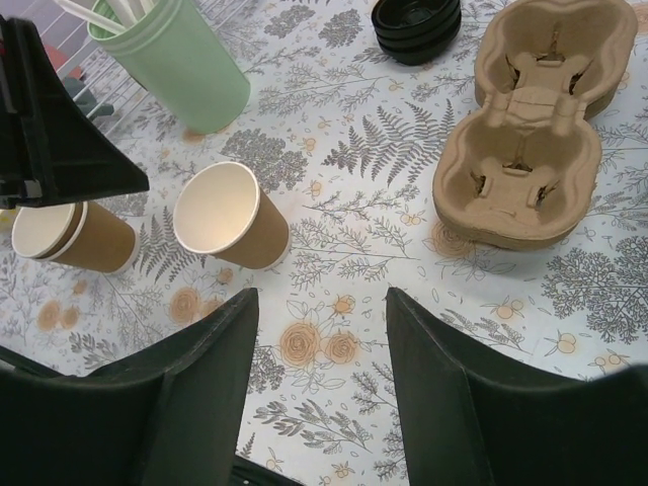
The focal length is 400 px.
Question: Looking down the gripper's axis, how far ahead of the tips is the cup at [226, 220] (cm)?
Answer: 16.0 cm

Question: Check: the cup at [226, 220] lies to the left of the end effector?
Answer: Yes

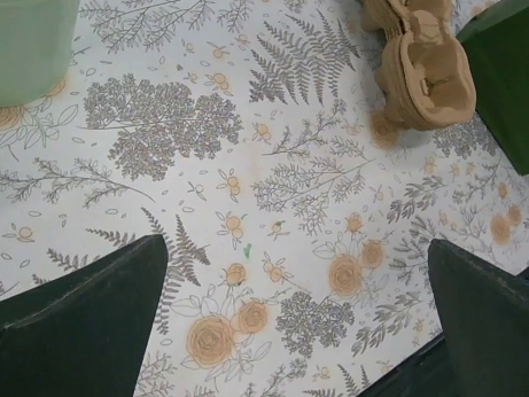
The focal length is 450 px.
Question: Looking down the gripper's axis, how far ahead of the tips is the cup (cm)?
Answer: 12.4 cm

Question: Check: the cup lies to the left of the end effector?
Answer: Yes

